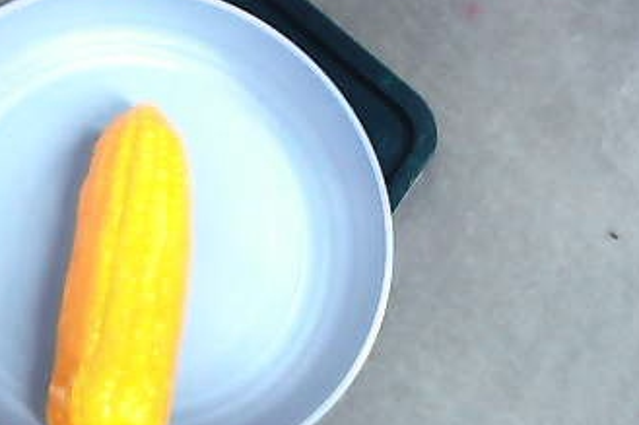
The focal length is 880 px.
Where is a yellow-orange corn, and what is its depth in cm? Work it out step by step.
Location: (123, 305)
Opposite edges: (67, 277), (186, 294)
Size in pixels = sqrt((186 - 67)^2 + (294 - 277)^2) = 120 px
Physical size: about 4.4 cm
Distance = focal length * physical size / size in pixels = 880 * 4.4 / 120 = 32.3 cm
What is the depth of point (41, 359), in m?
0.34
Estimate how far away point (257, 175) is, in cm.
39.4
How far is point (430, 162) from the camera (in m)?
0.43
